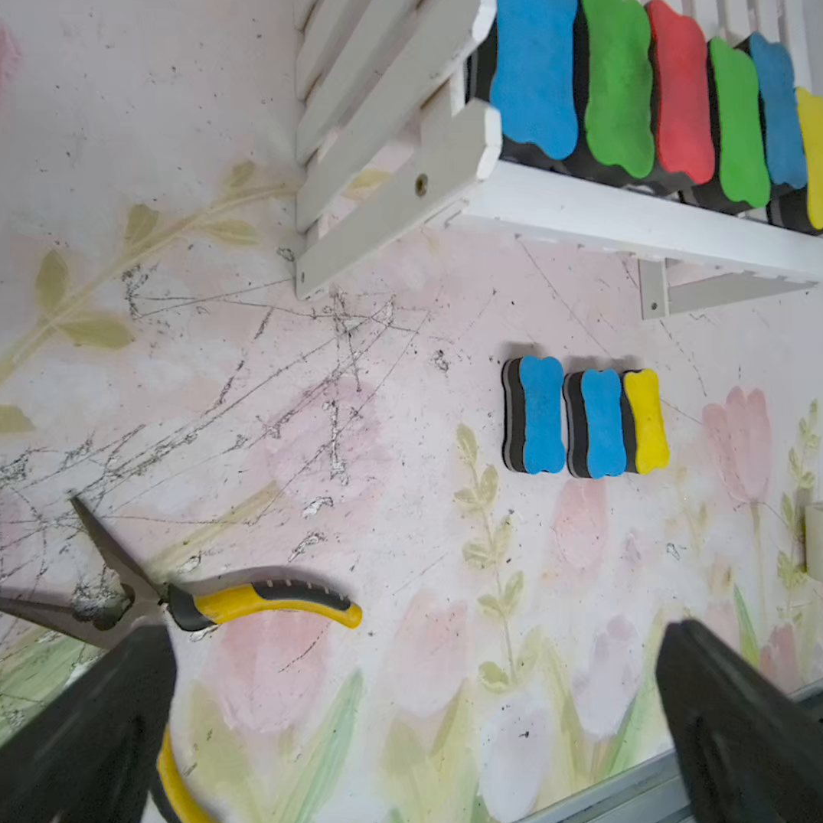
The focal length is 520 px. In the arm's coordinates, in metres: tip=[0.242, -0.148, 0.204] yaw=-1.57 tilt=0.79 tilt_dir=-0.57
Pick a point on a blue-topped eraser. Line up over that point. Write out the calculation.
Blue-topped eraser: pixel (771, 55)
Where the gripper would land: (237, 529)
Gap right in the picture ≈ 0.214 m
Gap up in the picture ≈ 0.216 m
Picture right, in the arm's axes = (cos(yaw), sin(yaw)) = (cos(-1.57), sin(-1.57)) = (0.001, -1.000)
Picture up, in the arm's axes = (-sin(yaw), cos(yaw)) = (1.000, 0.001)
Move = gap right * picture right + gap up * picture up = 0.214 * (0.001, -1.000) + 0.216 * (1.000, 0.001) = (0.216, -0.214) m
New position = tip + move = (0.242, -0.148) + (0.216, -0.214) = (0.458, -0.362) m
Length of the move = sqrt(0.216^2 + (-0.214)^2) = 0.304 m
Lined up to begin with (within 0.02 m)? 0.304 >= 0.02, so no
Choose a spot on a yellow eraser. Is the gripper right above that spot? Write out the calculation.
Yellow eraser: pixel (648, 454)
Where the gripper would land: (237, 529)
Gap right in the picture ≈ 0.284 m
Gap up in the picture ≈ 0.035 m
Picture right, in the arm's axes = (cos(yaw), sin(yaw)) = (cos(-1.57), sin(-1.57)) = (0.001, -1.000)
Picture up, in the arm's axes = (-sin(yaw), cos(yaw)) = (1.000, 0.001)
Move = gap right * picture right + gap up * picture up = 0.284 * (0.001, -1.000) + 0.035 * (1.000, 0.001) = (0.035, -0.284) m
New position = tip + move = (0.242, -0.148) + (0.035, -0.284) = (0.277, -0.432) m
Length of the move = sqrt(0.035^2 + (-0.284)^2) = 0.286 m
Lined up (within 0.02 m)? 0.286 >= 0.02, so no
